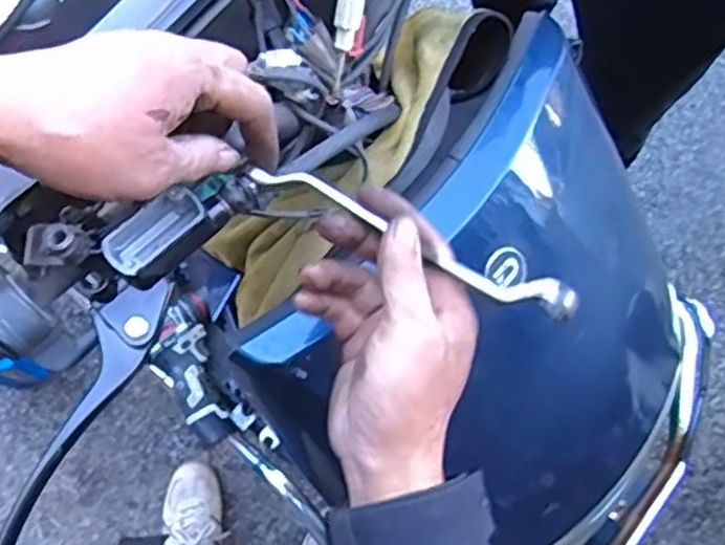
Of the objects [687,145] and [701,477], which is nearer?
[701,477]

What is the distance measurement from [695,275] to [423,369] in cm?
136.4

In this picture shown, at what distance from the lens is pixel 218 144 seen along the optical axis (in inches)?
13.91

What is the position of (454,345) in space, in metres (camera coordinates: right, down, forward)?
(0.043, 0.035, 0.343)

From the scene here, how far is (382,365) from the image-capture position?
0.33m

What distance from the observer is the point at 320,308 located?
37.8cm

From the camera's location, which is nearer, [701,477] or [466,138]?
[466,138]

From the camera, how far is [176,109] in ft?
1.02

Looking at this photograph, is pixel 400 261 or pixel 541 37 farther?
pixel 541 37

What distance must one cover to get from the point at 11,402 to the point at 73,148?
126.3cm

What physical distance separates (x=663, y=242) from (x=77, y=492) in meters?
1.27

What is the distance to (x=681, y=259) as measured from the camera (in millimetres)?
1522

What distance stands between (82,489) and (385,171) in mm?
1133

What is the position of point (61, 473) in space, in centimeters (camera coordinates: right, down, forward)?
(-56.2, 37.4, 135.0)

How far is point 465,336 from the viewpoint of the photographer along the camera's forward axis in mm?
356

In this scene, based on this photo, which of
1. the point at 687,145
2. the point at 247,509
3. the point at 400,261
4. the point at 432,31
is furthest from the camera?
the point at 687,145

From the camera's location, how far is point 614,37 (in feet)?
3.54

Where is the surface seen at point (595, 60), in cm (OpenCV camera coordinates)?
(35.5, -32.3, 110.3)

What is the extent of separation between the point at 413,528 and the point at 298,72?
254mm

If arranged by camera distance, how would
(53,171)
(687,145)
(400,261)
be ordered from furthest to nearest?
1. (687,145)
2. (400,261)
3. (53,171)

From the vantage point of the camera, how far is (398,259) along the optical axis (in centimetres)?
35.0

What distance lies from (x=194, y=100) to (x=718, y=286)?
145.5 centimetres

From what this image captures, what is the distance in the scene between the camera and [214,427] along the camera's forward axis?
0.97 metres
